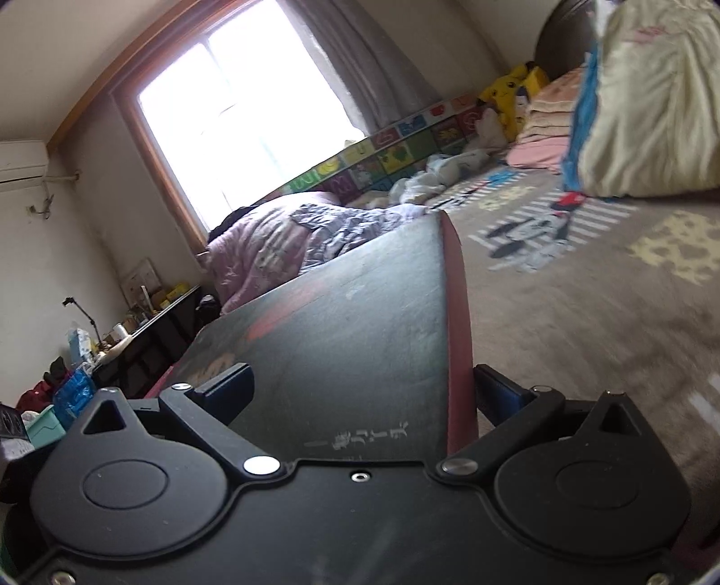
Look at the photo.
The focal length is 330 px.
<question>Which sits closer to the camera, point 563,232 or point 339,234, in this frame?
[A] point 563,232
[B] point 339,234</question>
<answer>[A] point 563,232</answer>
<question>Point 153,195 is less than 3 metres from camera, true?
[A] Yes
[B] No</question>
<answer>[A] Yes</answer>
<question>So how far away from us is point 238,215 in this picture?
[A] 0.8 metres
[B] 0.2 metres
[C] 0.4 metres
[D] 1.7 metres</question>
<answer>[D] 1.7 metres</answer>
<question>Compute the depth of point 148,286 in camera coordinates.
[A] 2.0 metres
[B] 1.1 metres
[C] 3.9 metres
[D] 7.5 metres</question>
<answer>[A] 2.0 metres</answer>
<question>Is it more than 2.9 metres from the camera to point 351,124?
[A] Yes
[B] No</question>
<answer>[B] No</answer>
